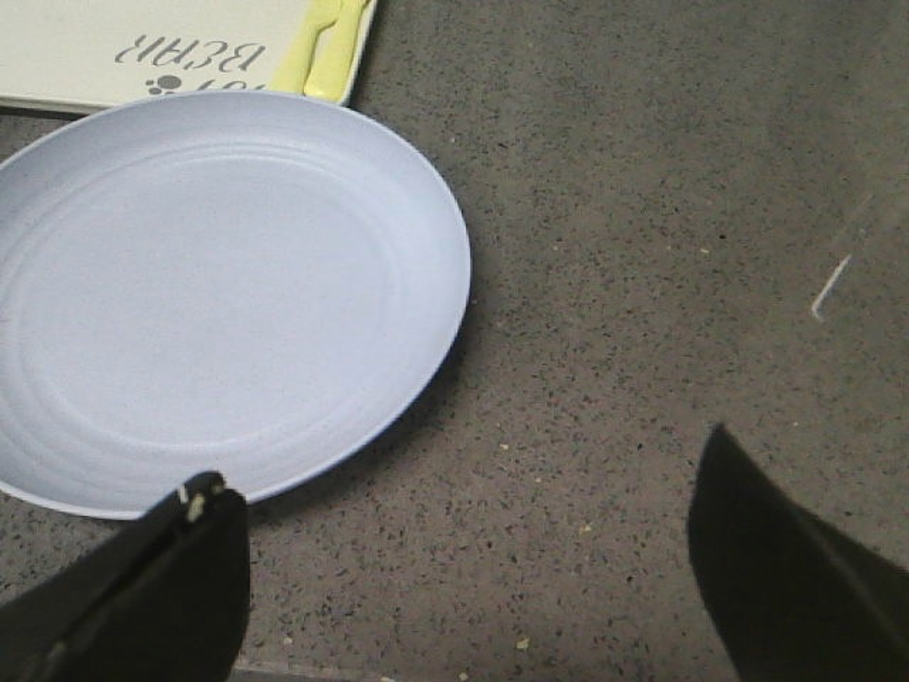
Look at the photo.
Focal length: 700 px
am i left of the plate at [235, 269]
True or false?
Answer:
False
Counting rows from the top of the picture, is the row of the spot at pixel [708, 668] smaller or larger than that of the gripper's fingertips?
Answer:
Larger
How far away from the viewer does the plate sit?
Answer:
0.327 metres
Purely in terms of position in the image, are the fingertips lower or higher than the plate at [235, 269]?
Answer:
Lower
